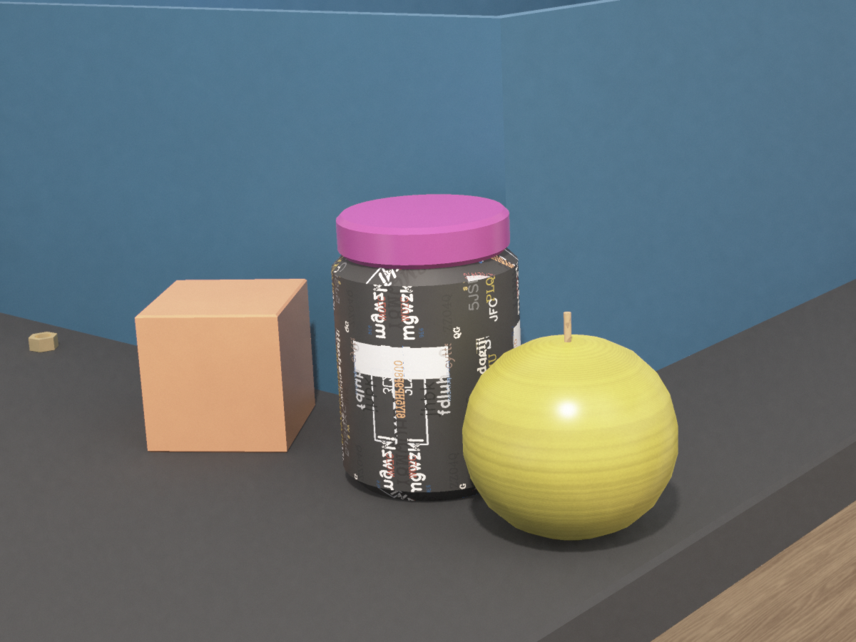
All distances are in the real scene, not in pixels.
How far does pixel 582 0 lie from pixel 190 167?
62.5cm

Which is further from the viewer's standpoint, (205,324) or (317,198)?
(317,198)

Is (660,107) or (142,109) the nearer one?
(660,107)

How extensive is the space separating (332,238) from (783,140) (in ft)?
0.800

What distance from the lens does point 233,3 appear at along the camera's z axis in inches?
40.19

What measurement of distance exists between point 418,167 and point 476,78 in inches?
1.98

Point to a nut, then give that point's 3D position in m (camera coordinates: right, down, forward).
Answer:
[43, 342], at (-0.194, 0.011, 0.802)

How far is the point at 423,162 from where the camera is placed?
650mm

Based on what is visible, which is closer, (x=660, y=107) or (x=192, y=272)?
(x=660, y=107)

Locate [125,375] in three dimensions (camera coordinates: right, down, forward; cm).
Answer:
(-14.5, 2.6, 75.9)

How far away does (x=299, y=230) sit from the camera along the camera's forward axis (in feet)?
2.325

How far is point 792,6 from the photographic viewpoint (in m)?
0.776

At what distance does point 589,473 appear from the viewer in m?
0.515

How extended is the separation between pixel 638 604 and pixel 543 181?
19.2cm

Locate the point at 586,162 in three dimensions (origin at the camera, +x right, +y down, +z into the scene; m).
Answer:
(0.066, -0.066, 0.664)

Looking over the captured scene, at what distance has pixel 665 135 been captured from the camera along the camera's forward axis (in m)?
0.707

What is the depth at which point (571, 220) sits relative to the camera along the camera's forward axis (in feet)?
2.172

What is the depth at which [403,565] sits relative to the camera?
0.536 metres
